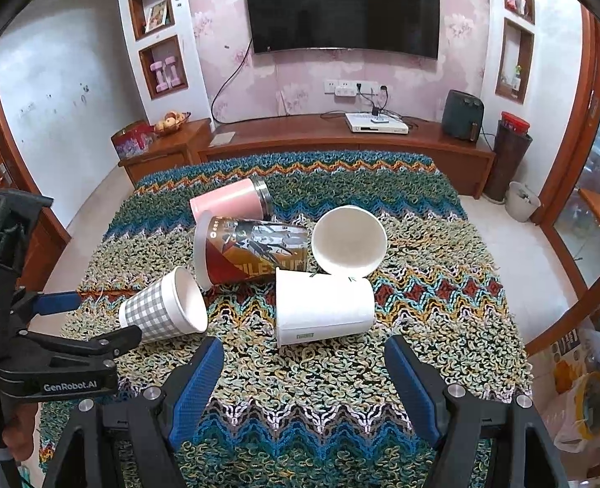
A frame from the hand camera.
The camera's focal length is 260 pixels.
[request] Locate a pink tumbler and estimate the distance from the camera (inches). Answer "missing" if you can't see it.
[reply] [229, 204], 12 in
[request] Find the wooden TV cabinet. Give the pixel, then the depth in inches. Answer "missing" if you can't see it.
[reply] [343, 143], 48 in
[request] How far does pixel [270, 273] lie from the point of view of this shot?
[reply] around 10 in
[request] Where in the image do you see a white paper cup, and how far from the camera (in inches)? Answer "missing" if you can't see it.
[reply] [322, 308], 8 in
